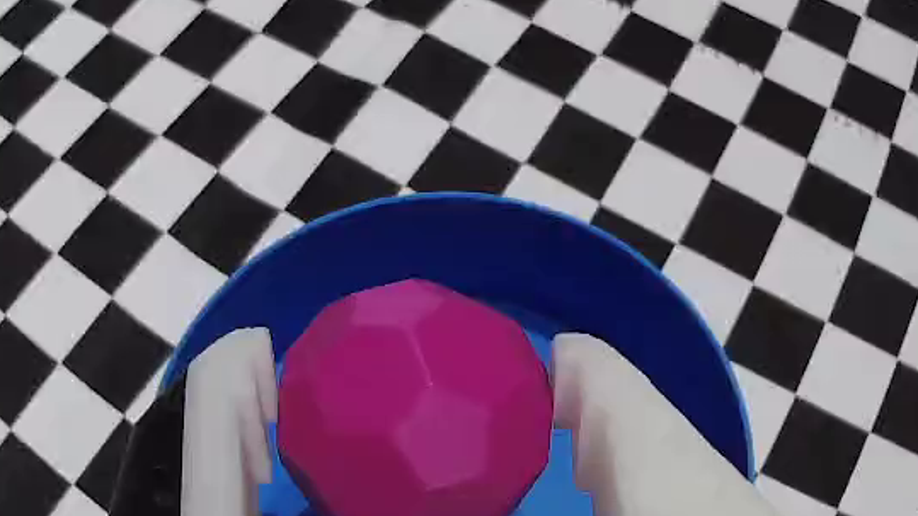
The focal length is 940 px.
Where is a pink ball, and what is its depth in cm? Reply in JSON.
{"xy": [416, 407], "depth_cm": 11.0}
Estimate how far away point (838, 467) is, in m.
0.180
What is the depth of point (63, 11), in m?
0.246
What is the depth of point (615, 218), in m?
0.212
